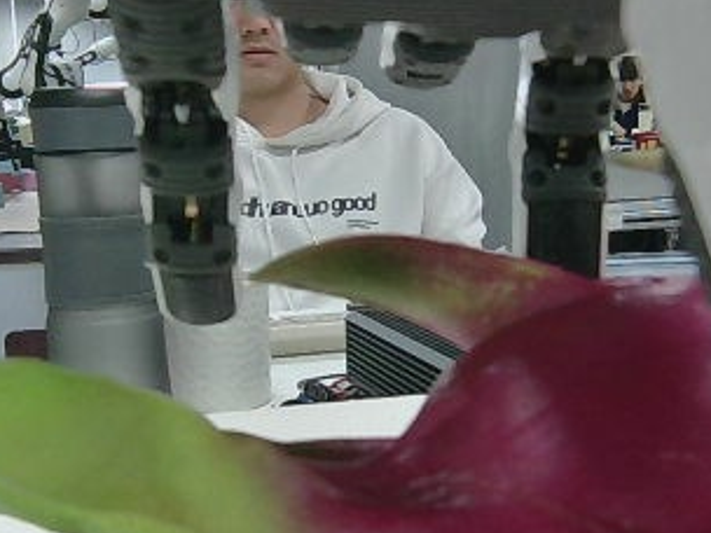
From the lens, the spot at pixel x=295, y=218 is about 141.5 cm away.
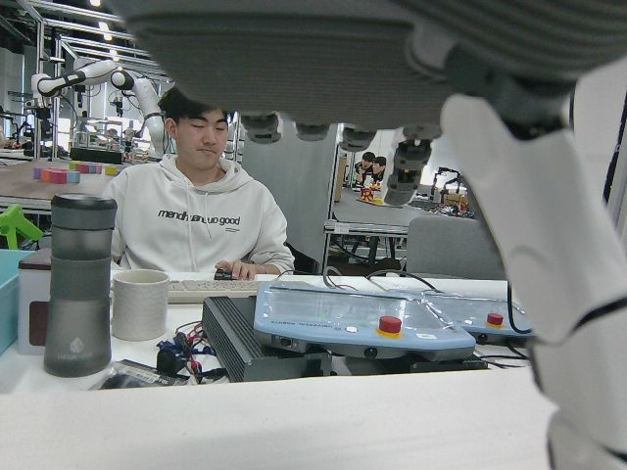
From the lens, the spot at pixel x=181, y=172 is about 137.1 cm away.
